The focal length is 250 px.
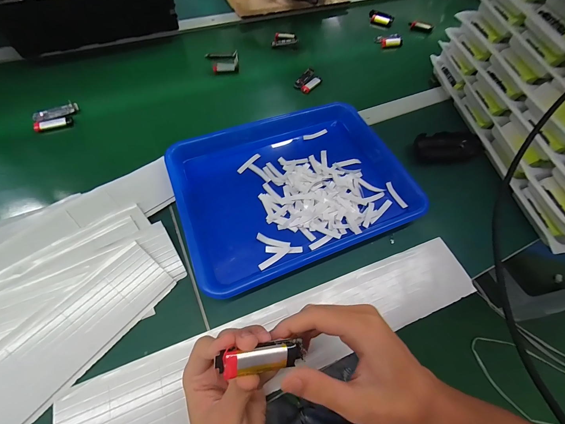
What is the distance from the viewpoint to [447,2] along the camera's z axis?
0.898m

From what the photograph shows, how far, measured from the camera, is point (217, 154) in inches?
16.01

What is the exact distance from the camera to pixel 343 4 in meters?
0.726

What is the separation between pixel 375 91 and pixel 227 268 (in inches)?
26.19

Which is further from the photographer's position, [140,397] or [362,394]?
[140,397]

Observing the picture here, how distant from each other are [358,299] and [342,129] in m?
0.293

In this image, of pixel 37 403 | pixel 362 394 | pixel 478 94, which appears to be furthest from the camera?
pixel 478 94

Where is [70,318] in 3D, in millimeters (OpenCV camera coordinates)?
(-223, 112, 261)

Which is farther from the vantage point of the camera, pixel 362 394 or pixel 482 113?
pixel 482 113

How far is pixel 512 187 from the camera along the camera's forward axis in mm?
395

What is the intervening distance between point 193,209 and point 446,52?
584 mm

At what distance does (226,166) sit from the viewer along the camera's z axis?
39.4 centimetres

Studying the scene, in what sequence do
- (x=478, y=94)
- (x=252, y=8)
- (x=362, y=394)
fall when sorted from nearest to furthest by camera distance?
(x=362, y=394) < (x=478, y=94) < (x=252, y=8)

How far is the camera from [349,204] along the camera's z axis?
36.5cm

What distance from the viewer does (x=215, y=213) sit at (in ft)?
1.125

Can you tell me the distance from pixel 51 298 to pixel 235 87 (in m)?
0.721

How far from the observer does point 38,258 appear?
0.928ft

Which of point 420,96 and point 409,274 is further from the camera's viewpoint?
point 420,96

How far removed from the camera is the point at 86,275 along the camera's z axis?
281 mm

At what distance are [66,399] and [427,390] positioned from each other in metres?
0.331

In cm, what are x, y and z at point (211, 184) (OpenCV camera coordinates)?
(-10.5, -4.1, 36.7)

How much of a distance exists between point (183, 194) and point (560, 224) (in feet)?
1.697

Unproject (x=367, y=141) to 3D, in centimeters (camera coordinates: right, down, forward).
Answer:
(14.2, -11.9, 42.0)
